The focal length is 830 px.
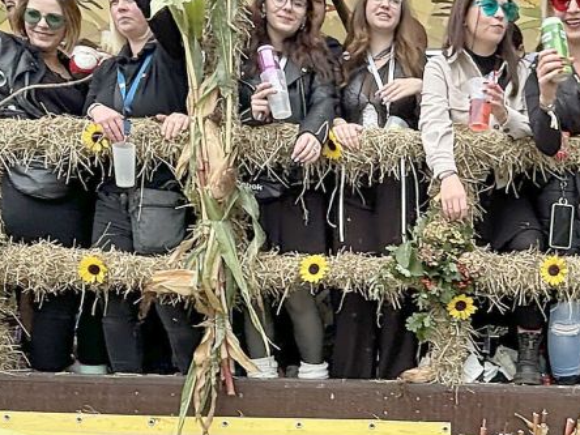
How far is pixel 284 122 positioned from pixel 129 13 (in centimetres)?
80

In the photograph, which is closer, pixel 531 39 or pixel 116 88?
pixel 116 88

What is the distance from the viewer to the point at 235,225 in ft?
9.34

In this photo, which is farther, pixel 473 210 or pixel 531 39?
pixel 531 39

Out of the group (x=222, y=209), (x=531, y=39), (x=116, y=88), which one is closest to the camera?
(x=222, y=209)

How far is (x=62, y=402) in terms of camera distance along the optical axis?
2789 mm

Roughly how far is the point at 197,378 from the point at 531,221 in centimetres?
137

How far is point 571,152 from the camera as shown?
119 inches

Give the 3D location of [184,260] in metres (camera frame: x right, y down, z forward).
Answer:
(-0.35, 0.14, 2.74)

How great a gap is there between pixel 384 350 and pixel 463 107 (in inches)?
37.1

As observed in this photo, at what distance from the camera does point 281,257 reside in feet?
9.56

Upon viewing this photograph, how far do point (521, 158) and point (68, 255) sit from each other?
1626 millimetres

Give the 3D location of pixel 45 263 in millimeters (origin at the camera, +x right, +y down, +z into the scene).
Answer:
(-854, 158, 2835)

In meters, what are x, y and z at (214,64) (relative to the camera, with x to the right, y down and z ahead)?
(-0.25, -0.51, 2.80)

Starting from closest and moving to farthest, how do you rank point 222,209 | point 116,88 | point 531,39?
point 222,209, point 116,88, point 531,39

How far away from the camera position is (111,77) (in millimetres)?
3255

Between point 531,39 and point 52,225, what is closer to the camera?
point 52,225

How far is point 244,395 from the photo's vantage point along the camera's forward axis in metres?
2.81

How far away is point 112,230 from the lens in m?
3.05

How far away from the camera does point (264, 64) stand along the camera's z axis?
3.03m

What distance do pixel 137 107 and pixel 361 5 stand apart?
1.09 metres

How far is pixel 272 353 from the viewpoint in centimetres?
323

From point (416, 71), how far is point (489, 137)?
60 centimetres
